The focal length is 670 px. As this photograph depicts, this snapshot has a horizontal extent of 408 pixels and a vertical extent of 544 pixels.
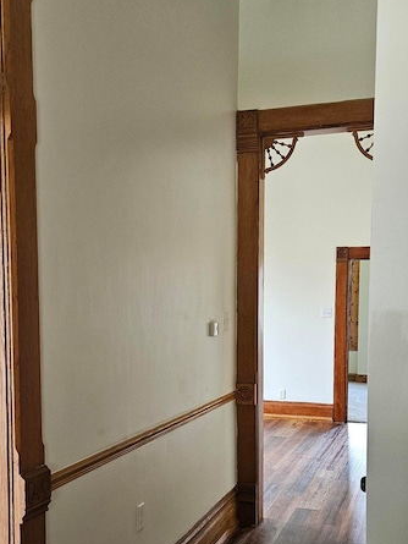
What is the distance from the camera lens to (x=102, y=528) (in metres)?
2.34

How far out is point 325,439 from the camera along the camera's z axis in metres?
7.08

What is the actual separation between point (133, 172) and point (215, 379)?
5.06 feet

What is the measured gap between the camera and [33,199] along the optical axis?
1.95 metres

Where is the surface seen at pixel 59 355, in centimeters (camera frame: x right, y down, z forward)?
(-46, 27, 209)

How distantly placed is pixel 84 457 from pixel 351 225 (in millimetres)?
6605

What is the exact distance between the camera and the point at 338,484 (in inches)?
205

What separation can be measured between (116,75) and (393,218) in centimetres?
142

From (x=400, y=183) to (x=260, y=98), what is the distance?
2902 mm

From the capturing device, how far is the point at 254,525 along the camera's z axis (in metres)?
4.17

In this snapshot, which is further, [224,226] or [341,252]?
[341,252]

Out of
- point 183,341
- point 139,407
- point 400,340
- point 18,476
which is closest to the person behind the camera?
point 400,340

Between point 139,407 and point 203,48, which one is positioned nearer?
point 139,407

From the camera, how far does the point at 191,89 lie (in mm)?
3457

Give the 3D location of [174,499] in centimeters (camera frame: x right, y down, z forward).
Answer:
(-14, 109, 310)

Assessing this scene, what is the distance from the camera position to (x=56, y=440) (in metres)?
2.05

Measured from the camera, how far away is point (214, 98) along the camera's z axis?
3856mm

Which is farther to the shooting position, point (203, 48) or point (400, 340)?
point (203, 48)

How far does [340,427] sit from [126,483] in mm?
5693

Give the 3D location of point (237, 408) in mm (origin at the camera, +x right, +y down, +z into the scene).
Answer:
(219, 895, 4286)

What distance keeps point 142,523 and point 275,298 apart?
19.9ft

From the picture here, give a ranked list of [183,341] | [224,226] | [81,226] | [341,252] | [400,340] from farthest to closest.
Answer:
1. [341,252]
2. [224,226]
3. [183,341]
4. [81,226]
5. [400,340]

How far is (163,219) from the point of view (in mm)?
3036
